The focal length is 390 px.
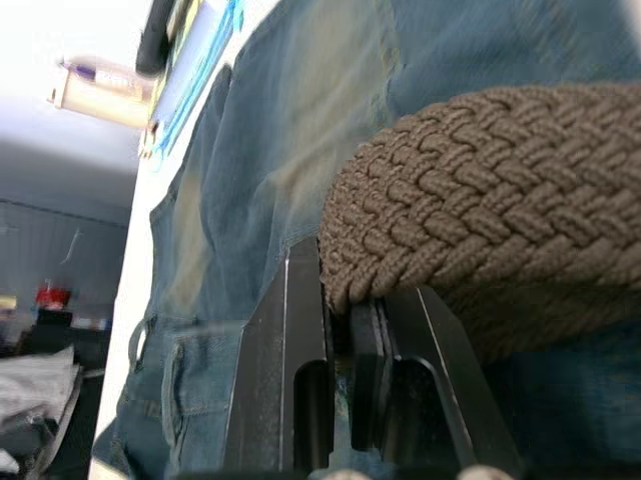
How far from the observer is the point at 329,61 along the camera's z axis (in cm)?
24.8

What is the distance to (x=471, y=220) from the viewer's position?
58mm

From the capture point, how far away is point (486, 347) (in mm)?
92

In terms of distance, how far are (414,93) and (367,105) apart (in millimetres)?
39

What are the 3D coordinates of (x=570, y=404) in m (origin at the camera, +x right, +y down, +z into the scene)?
(0.059, 0.040, 0.089)

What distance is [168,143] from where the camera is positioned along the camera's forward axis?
68.2cm

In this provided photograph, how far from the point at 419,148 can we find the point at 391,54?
146 mm

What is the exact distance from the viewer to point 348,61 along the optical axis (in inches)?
8.93

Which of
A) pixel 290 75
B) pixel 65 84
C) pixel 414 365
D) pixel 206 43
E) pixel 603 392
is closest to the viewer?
pixel 414 365

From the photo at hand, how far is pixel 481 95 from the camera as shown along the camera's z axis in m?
0.07

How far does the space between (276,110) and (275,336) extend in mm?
255

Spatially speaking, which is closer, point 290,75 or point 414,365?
point 414,365

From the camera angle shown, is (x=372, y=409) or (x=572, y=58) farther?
(x=572, y=58)

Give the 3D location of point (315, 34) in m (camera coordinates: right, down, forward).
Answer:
(-0.003, -0.140, 0.272)

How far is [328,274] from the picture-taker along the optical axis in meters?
0.07

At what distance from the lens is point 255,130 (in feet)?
1.00

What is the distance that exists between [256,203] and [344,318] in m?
0.21

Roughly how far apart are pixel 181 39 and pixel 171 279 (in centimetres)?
37.2

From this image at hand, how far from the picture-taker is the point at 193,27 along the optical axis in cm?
53.4

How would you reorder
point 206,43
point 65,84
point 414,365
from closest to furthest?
point 414,365, point 206,43, point 65,84

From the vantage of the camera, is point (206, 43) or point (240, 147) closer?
point (240, 147)

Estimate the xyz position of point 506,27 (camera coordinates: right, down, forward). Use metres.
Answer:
(0.060, -0.067, 0.125)

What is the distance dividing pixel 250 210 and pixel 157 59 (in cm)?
45.4
